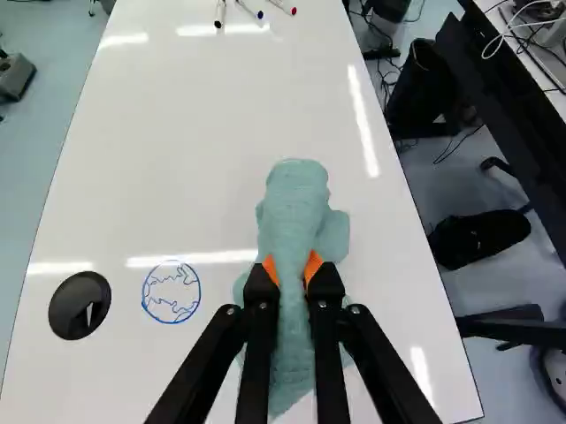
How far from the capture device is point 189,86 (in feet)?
1.391

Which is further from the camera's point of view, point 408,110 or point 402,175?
point 408,110

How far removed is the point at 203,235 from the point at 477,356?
1.304 m

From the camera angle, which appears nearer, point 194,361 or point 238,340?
point 194,361

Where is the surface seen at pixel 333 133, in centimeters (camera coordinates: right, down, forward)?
(7.7, -16.1, 38.8)

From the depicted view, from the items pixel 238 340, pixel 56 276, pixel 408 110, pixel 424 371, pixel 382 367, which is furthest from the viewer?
pixel 408 110

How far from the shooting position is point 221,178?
35.4 centimetres

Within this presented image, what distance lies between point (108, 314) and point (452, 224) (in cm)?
122.7

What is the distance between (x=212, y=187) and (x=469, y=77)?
2.814 feet

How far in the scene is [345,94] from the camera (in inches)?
16.60

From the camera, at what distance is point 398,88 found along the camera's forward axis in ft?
4.003

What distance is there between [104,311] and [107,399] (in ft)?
0.346

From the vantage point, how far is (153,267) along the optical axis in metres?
0.303

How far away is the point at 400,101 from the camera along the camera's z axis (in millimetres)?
1231

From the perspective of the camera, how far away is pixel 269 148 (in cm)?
37.5

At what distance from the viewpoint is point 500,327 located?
78.0cm

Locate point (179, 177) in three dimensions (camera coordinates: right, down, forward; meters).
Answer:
(-0.189, -0.073, 0.353)

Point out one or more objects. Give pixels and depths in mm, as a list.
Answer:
- white table [203,132]: 385 mm
